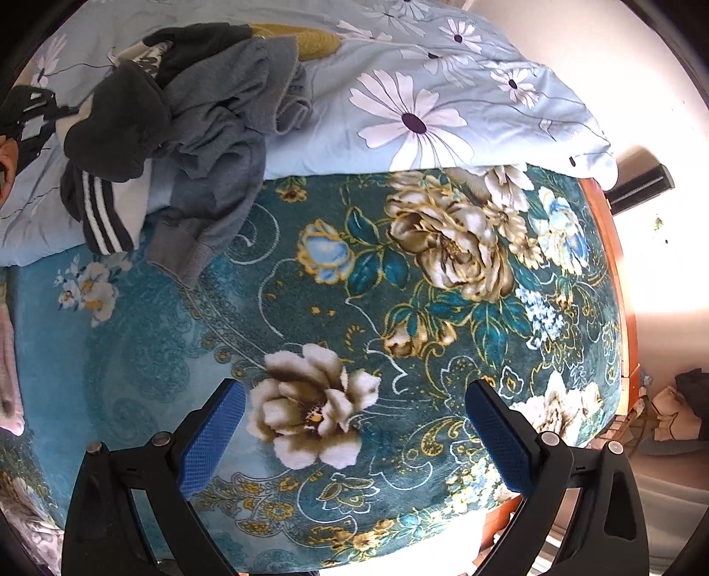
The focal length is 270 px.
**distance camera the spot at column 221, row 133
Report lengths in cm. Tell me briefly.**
About 25 cm.

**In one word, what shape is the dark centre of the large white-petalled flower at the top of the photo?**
Round

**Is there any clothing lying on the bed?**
Yes, there is.

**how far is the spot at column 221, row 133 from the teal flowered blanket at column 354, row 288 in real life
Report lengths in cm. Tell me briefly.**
Roughly 26 cm.

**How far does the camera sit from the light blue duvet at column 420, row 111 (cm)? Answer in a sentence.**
It's about 34 cm away.

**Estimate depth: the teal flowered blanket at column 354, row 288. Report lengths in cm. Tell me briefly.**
Approximately 34 cm.

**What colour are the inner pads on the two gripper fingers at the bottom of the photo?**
Blue

